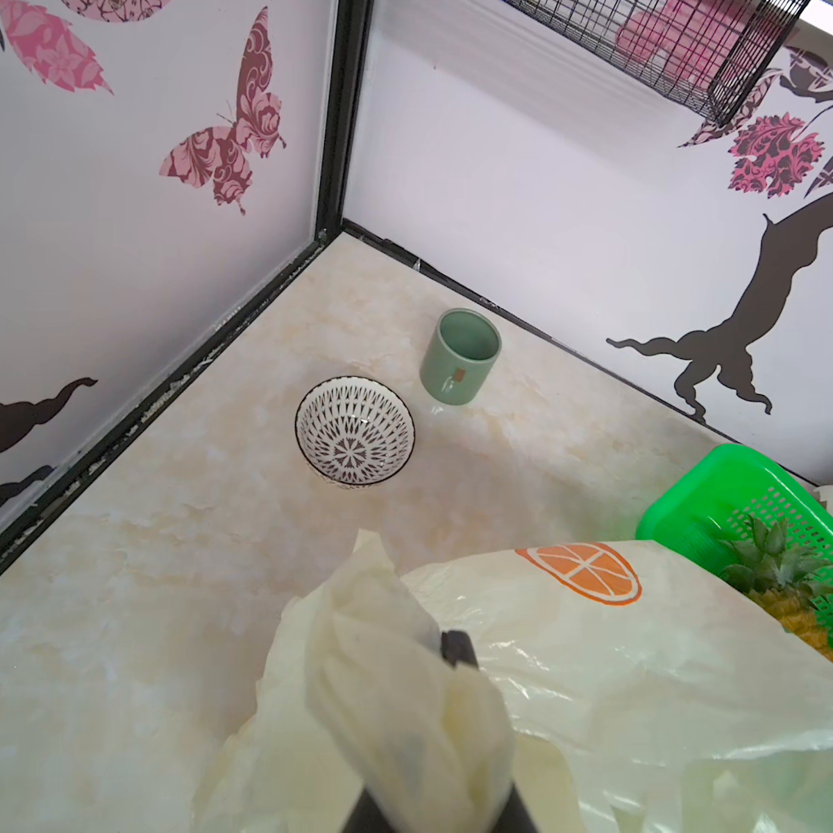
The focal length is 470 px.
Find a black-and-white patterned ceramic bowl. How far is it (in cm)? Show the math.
Position in the image: (355, 423)
Edge pixels: (300, 449), (408, 413)
Size in pixels = √((408 - 300)² + (449 - 413)²) = 114 px
Actual size ≈ 10.9 cm
Distance = focal length × actual size / size in pixels = 470 × 10.9 / 114 = 44.9 cm
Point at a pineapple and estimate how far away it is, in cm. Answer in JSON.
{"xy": [771, 574], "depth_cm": 47.9}
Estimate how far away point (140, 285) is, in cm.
43.5
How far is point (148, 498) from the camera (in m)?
0.406
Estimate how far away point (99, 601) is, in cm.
35.6
